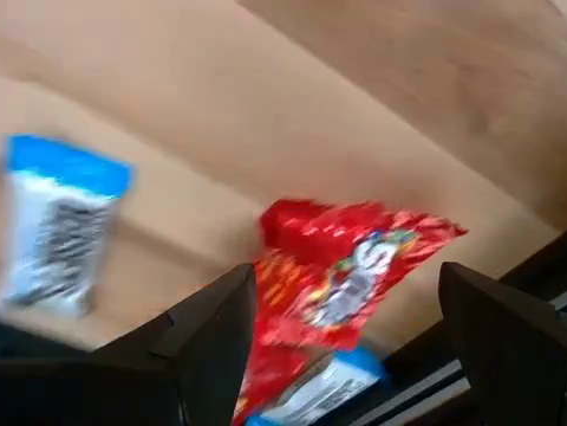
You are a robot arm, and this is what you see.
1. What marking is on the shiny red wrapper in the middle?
It has a colorful printed logo with large white or silver lettering.
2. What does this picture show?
It shows a few small red and blue-and-white wrapped packets on a light brown surface, with a dark gripper's fingers in the foreground.
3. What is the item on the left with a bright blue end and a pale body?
It looks like a small sealed packet, possibly a snack.
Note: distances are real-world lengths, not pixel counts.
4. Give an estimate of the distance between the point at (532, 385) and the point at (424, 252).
6.9 cm
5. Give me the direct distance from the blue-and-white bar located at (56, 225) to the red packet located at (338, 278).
9.9 cm
